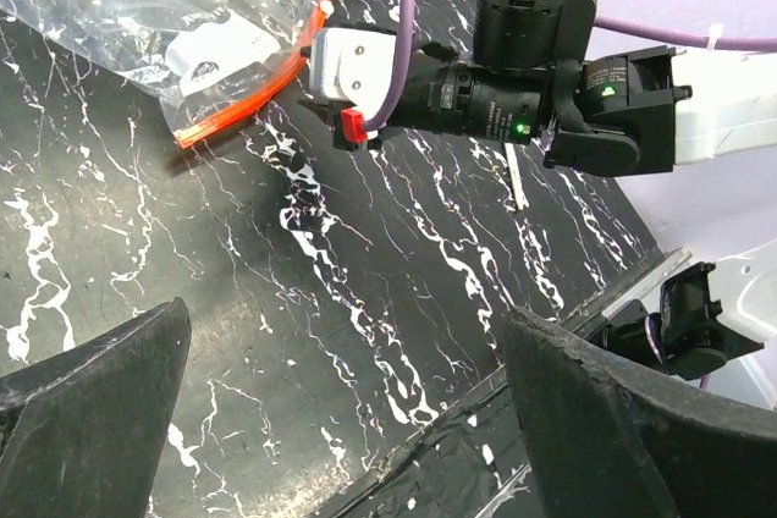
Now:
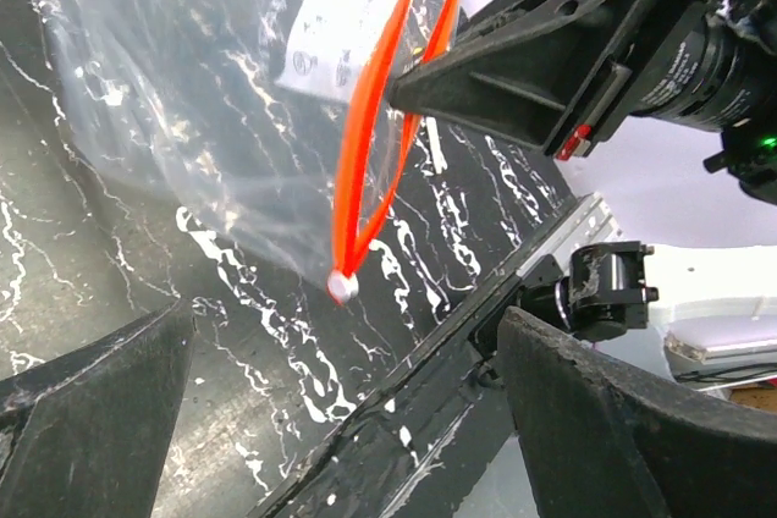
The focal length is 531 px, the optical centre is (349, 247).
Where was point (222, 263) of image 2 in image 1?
[318, 261]
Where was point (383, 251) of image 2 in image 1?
[466, 272]
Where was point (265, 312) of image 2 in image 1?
[354, 310]
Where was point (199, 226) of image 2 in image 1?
[299, 227]
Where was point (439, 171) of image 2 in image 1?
[521, 208]
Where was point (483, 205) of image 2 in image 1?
[565, 245]
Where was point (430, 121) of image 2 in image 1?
[512, 163]
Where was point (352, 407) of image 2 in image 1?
[434, 414]
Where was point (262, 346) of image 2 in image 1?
[349, 341]
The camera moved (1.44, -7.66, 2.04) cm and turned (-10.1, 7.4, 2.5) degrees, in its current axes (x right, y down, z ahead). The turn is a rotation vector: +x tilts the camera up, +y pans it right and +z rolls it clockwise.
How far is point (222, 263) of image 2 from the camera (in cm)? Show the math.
In image 1: (318, 261)
Lens distortion: small
Corrected for the turn = (318, 261) rotated by (10.1, -7.4, -2.5) degrees = (246, 169)
Shift in y = 169 - 263 = -94 px
Pixels from centre = 169 - 247 = -78 px
Depth = (focal length * move down - pixels from centre * move ahead) / shift = (531 * (-7.66) - (-78) * 2.04) / (-94) = (-4067.46 - (-159.12)) / (-94) = -3908.34 / (-94) = 41.6 cm
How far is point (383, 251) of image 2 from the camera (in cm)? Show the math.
In image 1: (466, 272)
Lens distortion: small
Corrected for the turn = (466, 272) rotated by (10.1, -7.4, -2.5) degrees = (395, 175)
Shift in y = 175 - 251 = -76 px
Pixels from centre = 175 - 247 = -72 px
Depth = (focal length * move down - pixels from centre * move ahead) / shift = (531 * (-7.66) - (-72) * 2.04) / (-76) = (-4067.46 - (-146.88)) / (-76) = -3920.58 / (-76) = 51.6 cm
